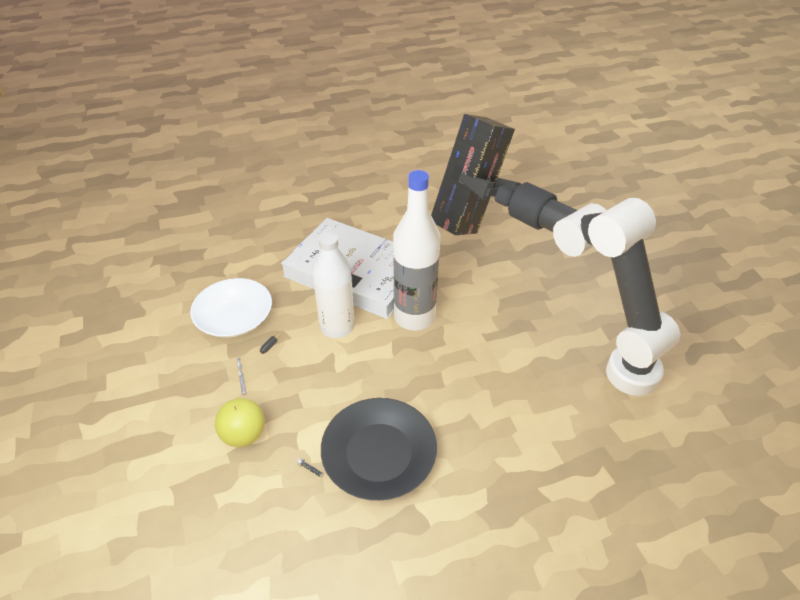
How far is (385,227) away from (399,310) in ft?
0.92

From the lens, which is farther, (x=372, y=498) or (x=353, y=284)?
(x=353, y=284)

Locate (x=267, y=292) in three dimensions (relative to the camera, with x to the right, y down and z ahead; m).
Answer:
(-0.240, -0.014, 1.122)

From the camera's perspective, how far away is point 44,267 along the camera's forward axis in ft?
3.99

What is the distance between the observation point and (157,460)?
92.4 centimetres

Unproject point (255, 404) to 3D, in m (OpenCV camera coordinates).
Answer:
(-0.216, 0.156, 0.929)

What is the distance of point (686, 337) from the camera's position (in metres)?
1.09

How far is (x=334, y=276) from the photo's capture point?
0.99 meters

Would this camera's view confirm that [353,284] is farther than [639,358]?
Yes

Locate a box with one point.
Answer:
(472, 160)

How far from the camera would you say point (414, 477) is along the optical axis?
2.918 ft

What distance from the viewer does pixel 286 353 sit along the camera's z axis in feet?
3.50

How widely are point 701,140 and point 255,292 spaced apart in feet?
3.81

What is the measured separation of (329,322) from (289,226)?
331 millimetres

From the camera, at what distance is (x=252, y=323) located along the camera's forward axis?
1.11 meters

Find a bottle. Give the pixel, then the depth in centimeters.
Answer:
(333,288), 100.5 centimeters

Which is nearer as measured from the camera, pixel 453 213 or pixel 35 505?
pixel 35 505

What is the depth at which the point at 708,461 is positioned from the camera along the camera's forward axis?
36.41 inches

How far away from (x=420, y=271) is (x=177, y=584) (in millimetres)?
560
